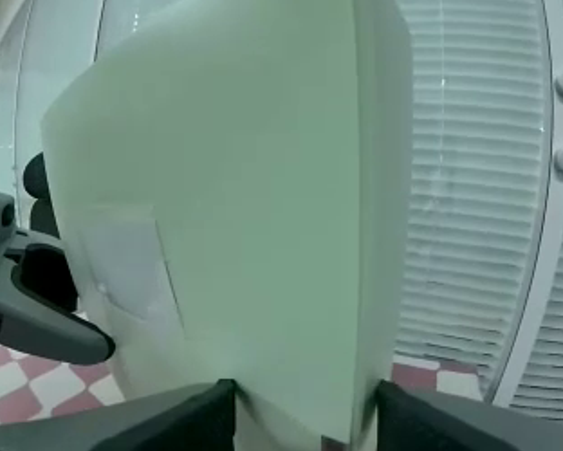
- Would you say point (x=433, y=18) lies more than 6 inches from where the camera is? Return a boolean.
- true
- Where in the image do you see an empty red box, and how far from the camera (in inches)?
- I can't see the empty red box here.
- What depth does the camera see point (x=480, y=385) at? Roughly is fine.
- about 14 inches
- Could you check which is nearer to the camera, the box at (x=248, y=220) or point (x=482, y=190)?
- the box at (x=248, y=220)
